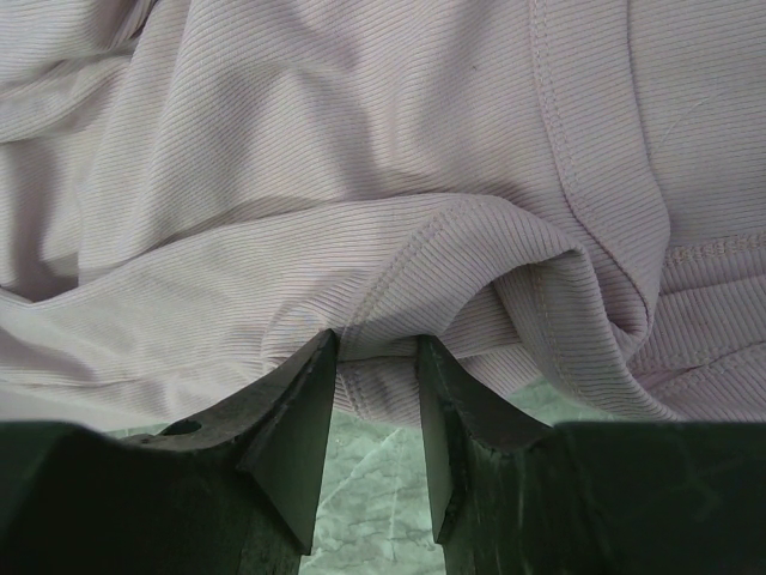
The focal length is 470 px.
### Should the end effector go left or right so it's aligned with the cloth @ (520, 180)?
Right.

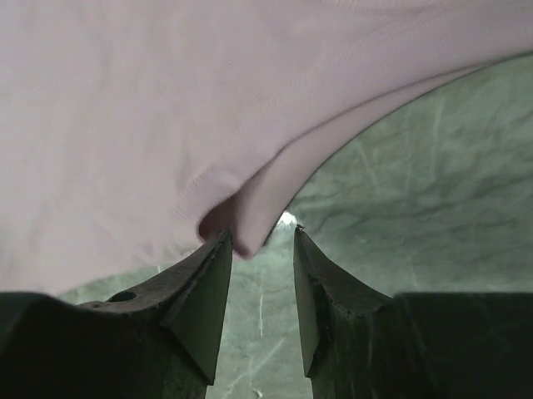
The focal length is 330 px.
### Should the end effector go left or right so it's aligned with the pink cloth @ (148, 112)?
Left.

